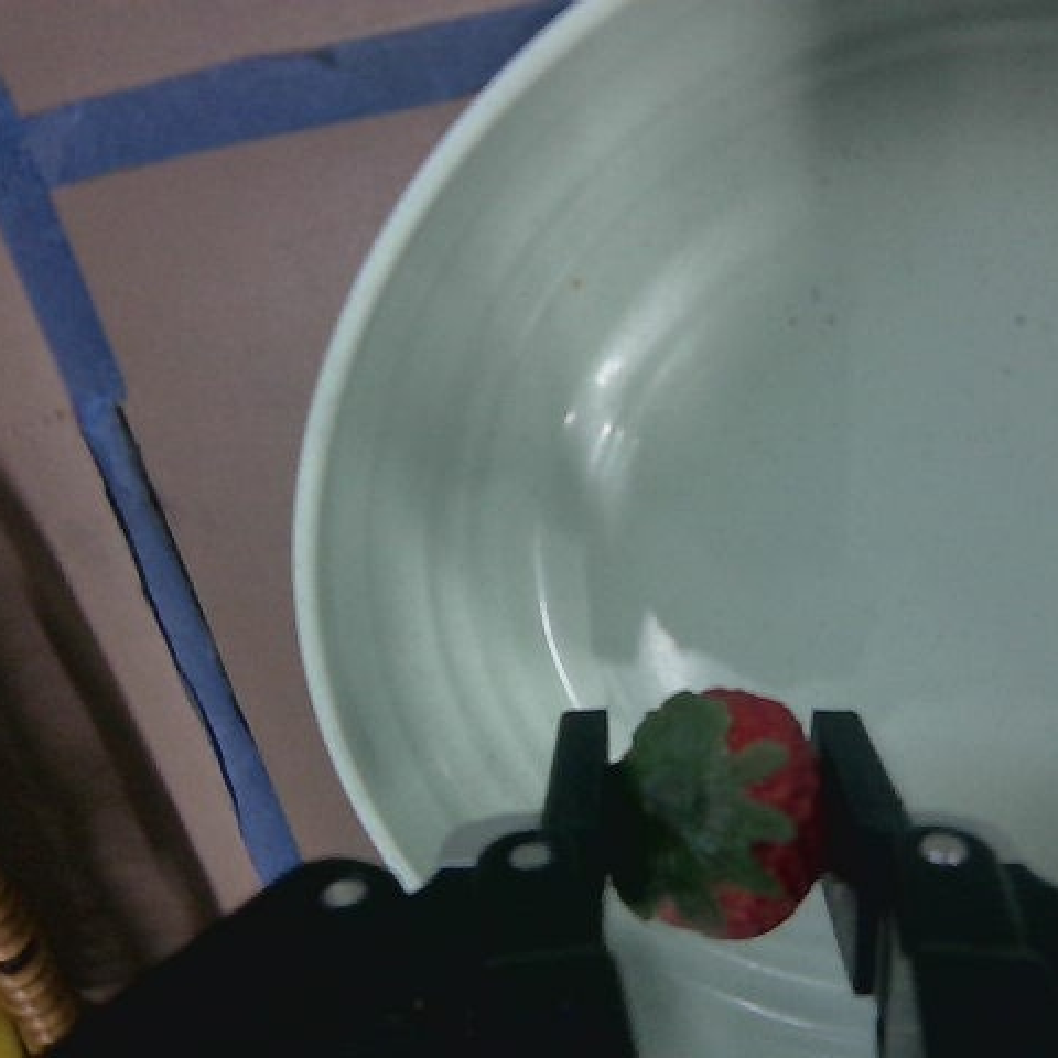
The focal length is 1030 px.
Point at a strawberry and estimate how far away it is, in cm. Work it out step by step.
Position in the image: (717, 821)
Endpoints: (717, 688), (717, 935)
Span in the image = 935 - 688 = 247 px
Physical span ~ 3.1 cm
Depth = focal length * physical span / span in the image = 1030 * 3.1 / 247 = 12.9 cm
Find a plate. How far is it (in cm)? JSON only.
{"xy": [814, 353], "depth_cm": 14.4}
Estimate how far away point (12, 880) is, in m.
0.202
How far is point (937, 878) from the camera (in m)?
0.104
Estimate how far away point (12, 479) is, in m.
0.166
